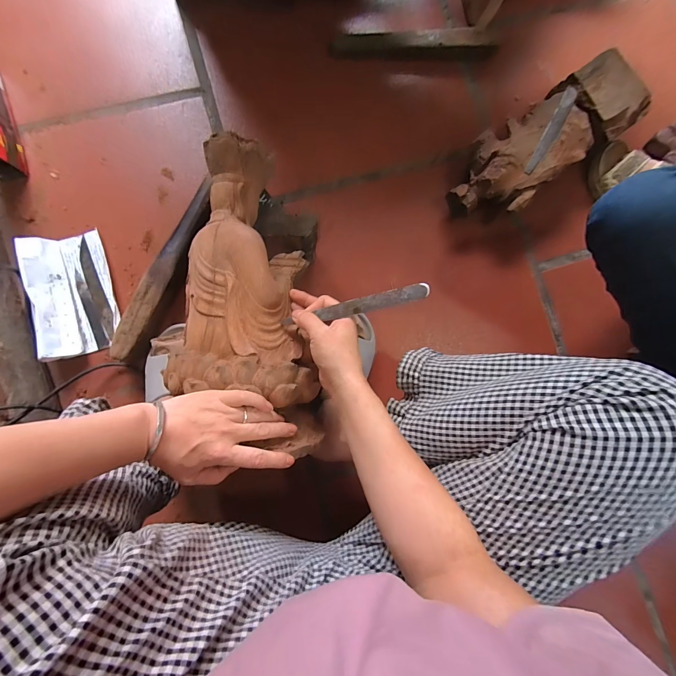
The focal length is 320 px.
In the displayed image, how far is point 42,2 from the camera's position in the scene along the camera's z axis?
64.8 cm

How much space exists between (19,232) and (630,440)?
0.929 metres

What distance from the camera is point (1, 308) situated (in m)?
0.540

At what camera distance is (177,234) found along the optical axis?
0.563 metres

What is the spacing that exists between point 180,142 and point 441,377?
63.8cm

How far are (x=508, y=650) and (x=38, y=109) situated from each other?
1012mm

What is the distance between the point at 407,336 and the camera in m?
0.612

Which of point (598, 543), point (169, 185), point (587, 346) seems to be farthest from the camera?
point (587, 346)

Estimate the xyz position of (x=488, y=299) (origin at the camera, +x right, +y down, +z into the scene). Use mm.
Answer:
(280, -73, 604)

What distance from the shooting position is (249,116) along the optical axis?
2.113ft

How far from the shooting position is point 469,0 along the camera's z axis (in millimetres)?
655

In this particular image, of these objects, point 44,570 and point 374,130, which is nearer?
point 44,570

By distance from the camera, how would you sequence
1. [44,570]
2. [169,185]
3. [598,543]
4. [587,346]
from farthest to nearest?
[587,346] > [169,185] > [598,543] > [44,570]

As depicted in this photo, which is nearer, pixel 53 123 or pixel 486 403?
pixel 486 403

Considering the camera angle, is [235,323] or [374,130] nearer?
[235,323]

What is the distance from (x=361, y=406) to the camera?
13.53 inches

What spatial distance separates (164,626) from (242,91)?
81.7 cm

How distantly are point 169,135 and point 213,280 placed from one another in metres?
0.429

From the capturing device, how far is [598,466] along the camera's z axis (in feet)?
0.894

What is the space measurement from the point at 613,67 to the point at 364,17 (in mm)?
476

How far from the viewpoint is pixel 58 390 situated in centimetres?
54.5

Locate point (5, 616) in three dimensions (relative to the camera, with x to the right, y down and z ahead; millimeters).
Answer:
(-182, 152, 177)

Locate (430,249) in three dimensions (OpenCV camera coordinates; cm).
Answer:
(17.7, -17.1, 62.0)
